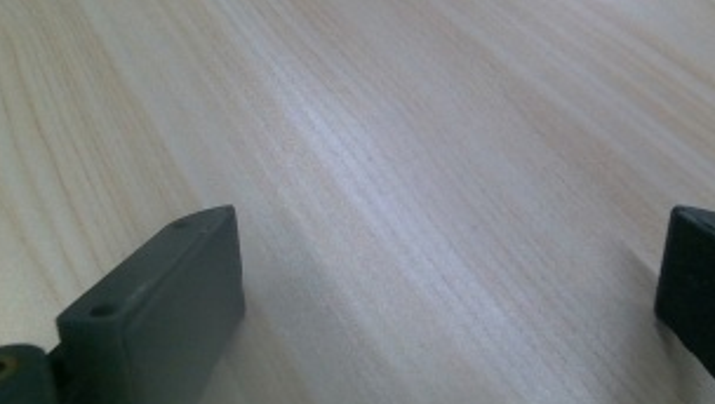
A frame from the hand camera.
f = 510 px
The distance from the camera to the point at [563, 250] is 105 mm.
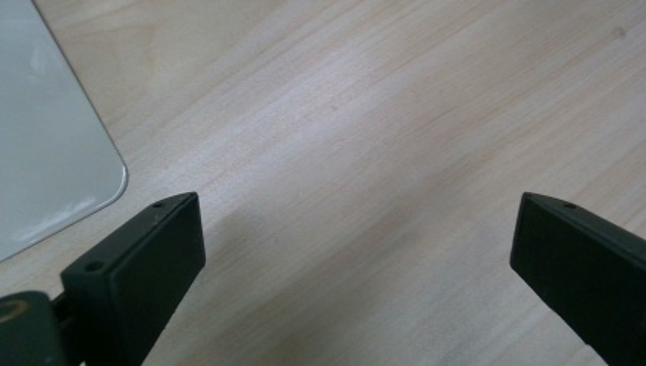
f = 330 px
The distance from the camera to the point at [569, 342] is 125 mm.
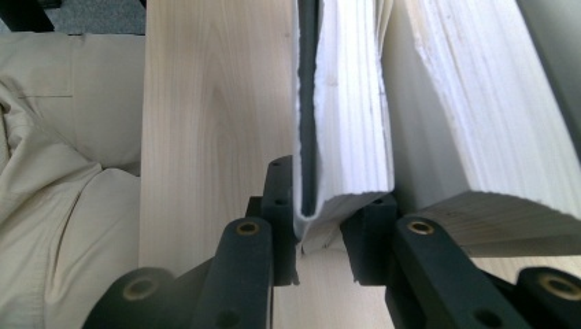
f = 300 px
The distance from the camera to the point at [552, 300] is 55 mm.
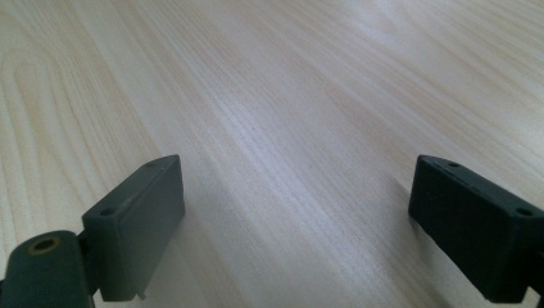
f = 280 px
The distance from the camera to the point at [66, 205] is 104 mm.
